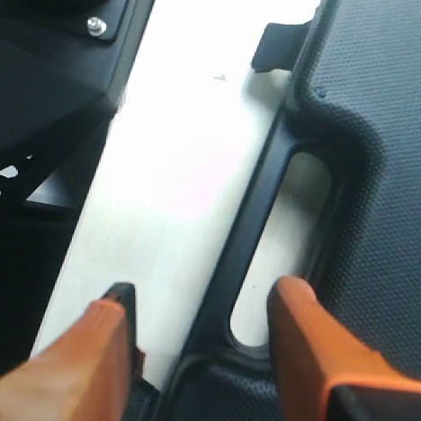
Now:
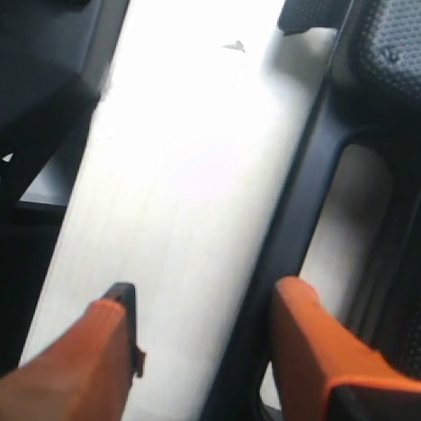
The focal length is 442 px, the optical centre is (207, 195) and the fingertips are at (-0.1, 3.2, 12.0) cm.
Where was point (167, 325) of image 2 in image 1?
[163, 281]
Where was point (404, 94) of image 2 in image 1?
[329, 118]
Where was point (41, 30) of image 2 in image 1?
[76, 58]
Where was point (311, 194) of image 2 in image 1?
[269, 187]
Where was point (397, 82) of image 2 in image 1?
[324, 110]
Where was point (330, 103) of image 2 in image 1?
[284, 122]
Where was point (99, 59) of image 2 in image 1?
[118, 82]
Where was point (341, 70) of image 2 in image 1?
[290, 101]
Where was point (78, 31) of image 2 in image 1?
[105, 62]
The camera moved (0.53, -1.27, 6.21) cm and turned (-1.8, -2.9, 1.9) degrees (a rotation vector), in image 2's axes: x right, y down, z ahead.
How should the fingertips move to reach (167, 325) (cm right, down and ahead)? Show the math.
In image 1: (163, 281)
Lens distortion: small
With the camera's turn undone = (163, 281) rotated by (1.8, 2.9, -1.9) degrees = (188, 267)
Shift in y = 267 − 325 = -58 px
Pixels from centre = 267 − 195 = 72 px
Depth = (focal length × move down − pixels from centre × move ahead) ÷ shift = (442 × (-1.27) − 72 × 6.21) ÷ (-58) = (-561.34 − 447.12) ÷ (-58) = -1008.46 ÷ (-58) = 17.4 cm
Right of the camera = (x − centre x) × depth ÷ focal length = (167 − 207) × 17.4 ÷ 442 = -1.6 cm
Down from the camera = (y − centre y) × depth ÷ focal length = (325 − 195) × 17.4 ÷ 442 = 5.1 cm
From the fingertips = (right, down, depth) − fingertips = (-1.6, 5.1, 17.4) − (-0.1, 3.2, 12.0) = (-1.5, 1.9, 5.4) cm
Between the fingers? no
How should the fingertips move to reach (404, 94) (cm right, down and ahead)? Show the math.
In image 1: (329, 118)
Lens distortion: small
With the camera's turn undone = (329, 118) rotated by (1.8, 2.9, -1.9) degrees = (351, 98)
Shift in x = 351 − 404 = -53 px
Pixels from centre = 351 − 207 = 144 px
Depth = (focal length × move right − pixels from centre × move ahead) ÷ shift = (442 × 0.53 − 144 × 6.21) ÷ (-53) = (234.26 − 894.24) ÷ (-53) = -659.98 ÷ (-53) = 12.5 cm
Right of the camera = (x − centre x) × depth ÷ focal length = (404 − 207) × 12.5 ÷ 442 = 5.6 cm
Down from the camera = (y − centre y) × depth ÷ focal length = (94 − 195) × 12.5 ÷ 442 = -2.9 cm
From the fingertips = (right, down, depth) − fingertips = (5.6, -2.9, 12.5) − (-0.1, 3.2, 12.0) = (5.7, -6.1, 0.5) cm
Between the fingers? no
